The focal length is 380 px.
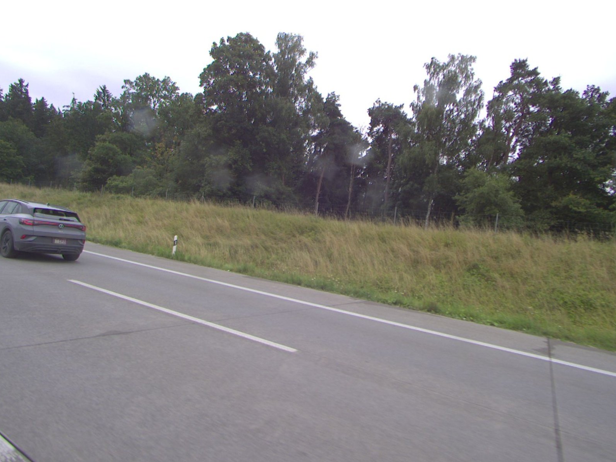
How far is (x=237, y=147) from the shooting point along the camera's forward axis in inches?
1485

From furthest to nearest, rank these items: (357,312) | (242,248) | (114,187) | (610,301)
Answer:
(114,187) → (242,248) → (610,301) → (357,312)

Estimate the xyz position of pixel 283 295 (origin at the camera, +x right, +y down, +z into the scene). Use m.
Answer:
(-0.68, 1.74, 10.69)

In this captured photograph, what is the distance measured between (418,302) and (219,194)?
1064 inches

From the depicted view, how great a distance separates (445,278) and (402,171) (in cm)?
3250

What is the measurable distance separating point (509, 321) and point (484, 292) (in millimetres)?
3745

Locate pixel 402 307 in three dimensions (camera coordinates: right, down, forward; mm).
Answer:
(2861, 2232, 11371)

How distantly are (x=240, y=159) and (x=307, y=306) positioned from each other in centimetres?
3084

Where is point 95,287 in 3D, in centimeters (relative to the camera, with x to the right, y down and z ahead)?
(-447, 115, 815)

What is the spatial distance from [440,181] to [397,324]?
132 feet

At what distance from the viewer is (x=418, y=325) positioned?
867 cm

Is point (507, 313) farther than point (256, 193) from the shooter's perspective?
No

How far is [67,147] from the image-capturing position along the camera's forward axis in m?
72.7

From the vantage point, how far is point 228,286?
36.1ft

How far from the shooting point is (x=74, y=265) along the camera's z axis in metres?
11.1

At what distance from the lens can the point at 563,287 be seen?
13992 mm

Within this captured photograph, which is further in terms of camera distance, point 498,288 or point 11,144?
point 11,144

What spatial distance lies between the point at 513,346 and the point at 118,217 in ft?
97.4

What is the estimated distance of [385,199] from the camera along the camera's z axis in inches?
1910

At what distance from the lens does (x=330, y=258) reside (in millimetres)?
19237

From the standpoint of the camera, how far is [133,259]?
15.2 meters

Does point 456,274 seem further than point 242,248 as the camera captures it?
No

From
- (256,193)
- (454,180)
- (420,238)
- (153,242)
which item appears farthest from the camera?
(454,180)
